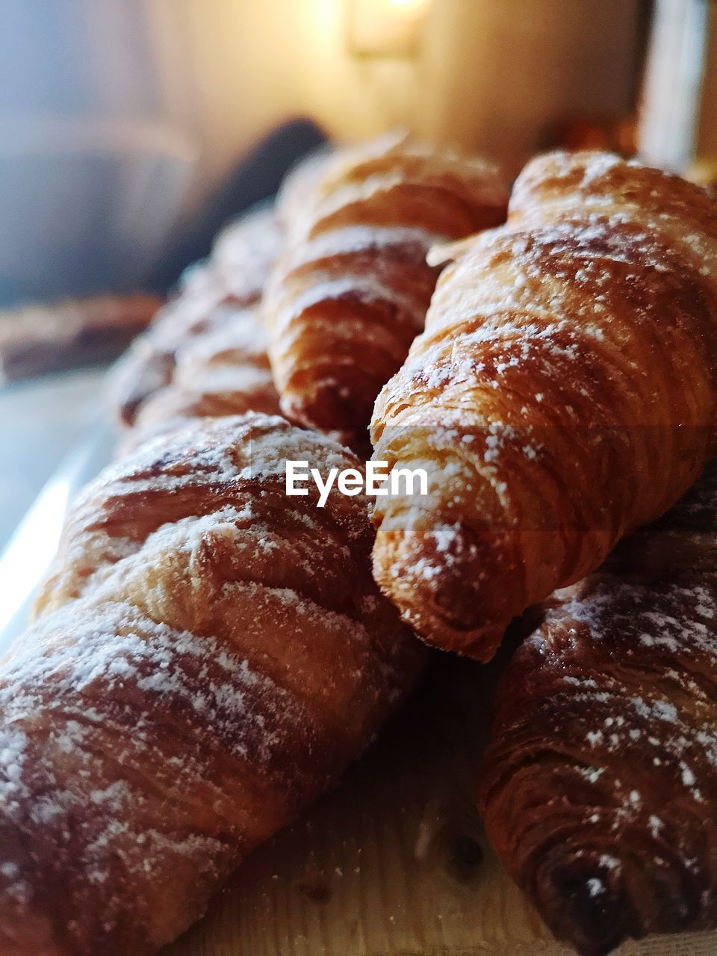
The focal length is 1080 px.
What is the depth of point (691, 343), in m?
0.242
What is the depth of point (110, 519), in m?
0.266
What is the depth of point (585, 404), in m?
0.229
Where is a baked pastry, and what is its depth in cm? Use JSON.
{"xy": [364, 270], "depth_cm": 33.3}
